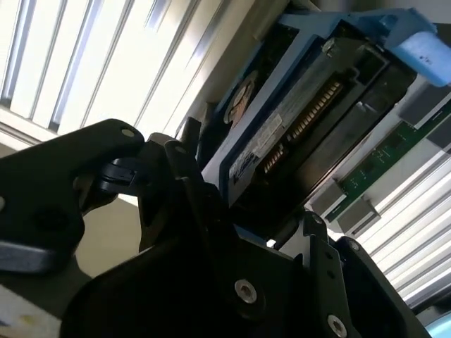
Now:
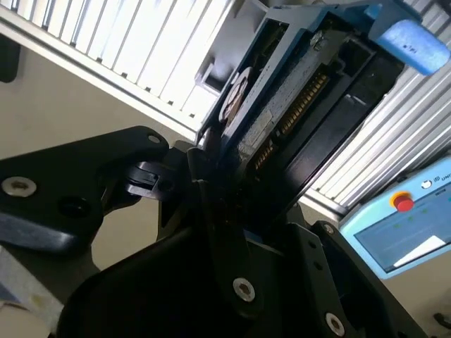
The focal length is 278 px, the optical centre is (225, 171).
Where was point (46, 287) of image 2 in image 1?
on the gripper
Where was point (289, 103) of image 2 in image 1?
moved
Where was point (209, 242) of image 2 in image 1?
on the gripper
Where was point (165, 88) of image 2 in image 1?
hidden
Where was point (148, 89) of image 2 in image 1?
hidden
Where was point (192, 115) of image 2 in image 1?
hidden
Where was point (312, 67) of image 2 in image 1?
moved
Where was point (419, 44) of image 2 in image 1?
moved
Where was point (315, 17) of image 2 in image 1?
moved
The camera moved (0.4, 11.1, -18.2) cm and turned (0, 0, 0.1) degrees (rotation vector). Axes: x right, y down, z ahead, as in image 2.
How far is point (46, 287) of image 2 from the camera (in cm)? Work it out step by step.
Match in image 1: it moves with the camera, so can't triangulate
Depth ≈ 5.5 cm
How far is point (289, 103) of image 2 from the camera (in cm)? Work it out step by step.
Match in image 1: it moved, so can't triangulate
Depth ≈ 9.8 cm
